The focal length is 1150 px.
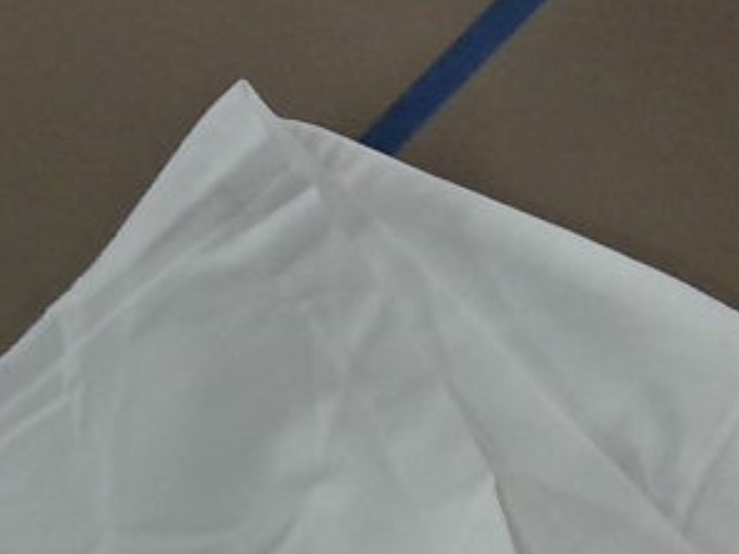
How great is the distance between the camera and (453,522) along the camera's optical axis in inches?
11.56

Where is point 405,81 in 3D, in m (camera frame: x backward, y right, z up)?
(-0.304, 0.010, 0.052)

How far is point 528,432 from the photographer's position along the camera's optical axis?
29.0 cm

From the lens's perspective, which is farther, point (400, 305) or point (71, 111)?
point (71, 111)

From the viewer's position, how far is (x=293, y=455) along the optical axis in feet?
1.003

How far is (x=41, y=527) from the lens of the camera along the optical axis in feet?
1.059

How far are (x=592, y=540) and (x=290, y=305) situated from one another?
9.7 centimetres

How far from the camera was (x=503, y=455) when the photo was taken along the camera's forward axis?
29.1 cm

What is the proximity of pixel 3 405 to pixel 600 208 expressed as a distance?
17.4cm

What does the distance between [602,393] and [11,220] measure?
0.569ft

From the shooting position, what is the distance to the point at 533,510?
11.38 inches

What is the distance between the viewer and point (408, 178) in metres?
0.300

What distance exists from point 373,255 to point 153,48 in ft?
0.291

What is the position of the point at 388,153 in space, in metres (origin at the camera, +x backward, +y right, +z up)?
(-0.304, 0.005, 0.033)

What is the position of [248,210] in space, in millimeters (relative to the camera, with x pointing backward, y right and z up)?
(-312, -33, 18)

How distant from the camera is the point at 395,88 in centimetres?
30.4

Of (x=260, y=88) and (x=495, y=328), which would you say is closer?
(x=495, y=328)

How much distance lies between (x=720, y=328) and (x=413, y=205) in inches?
3.23

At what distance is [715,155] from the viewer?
0.285m

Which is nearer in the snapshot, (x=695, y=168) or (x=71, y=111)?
(x=695, y=168)

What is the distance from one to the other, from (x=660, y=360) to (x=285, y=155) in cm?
11.1
